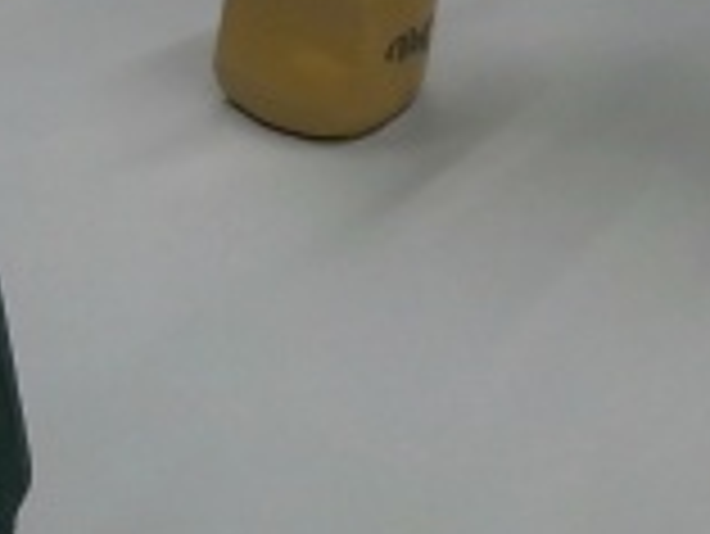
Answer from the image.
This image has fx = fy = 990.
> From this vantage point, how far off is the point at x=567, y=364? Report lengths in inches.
The z-distance from the camera to the point at x=567, y=364 is 10.8 in.
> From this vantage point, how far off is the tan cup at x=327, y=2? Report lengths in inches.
The z-distance from the camera to the tan cup at x=327, y=2 is 13.0 in.
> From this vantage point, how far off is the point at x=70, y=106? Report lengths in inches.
The z-distance from the camera to the point at x=70, y=106 is 14.2 in.
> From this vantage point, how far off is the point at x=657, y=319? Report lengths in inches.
The z-distance from the camera to the point at x=657, y=319 is 11.6 in.
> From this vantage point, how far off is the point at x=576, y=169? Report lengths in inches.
The z-distance from the camera to the point at x=576, y=169 is 14.3 in.
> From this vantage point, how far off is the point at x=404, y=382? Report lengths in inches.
The z-distance from the camera to the point at x=404, y=382 is 10.3 in.
